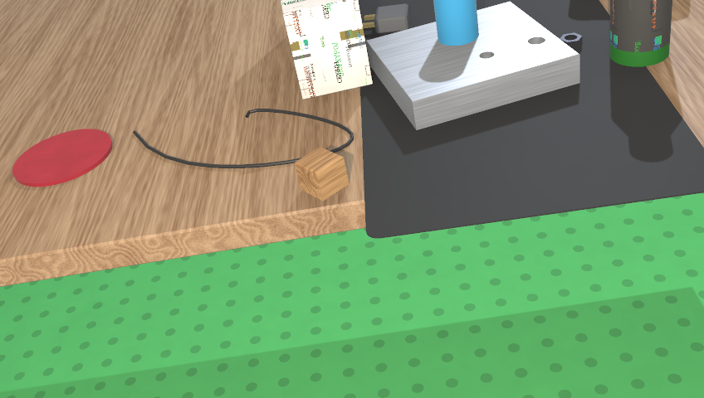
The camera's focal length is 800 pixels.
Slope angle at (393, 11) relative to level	0 deg
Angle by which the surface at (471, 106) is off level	90 deg
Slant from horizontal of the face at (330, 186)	90 deg
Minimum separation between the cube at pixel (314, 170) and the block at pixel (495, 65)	9.3 centimetres
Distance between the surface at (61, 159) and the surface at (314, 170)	29.4 centimetres
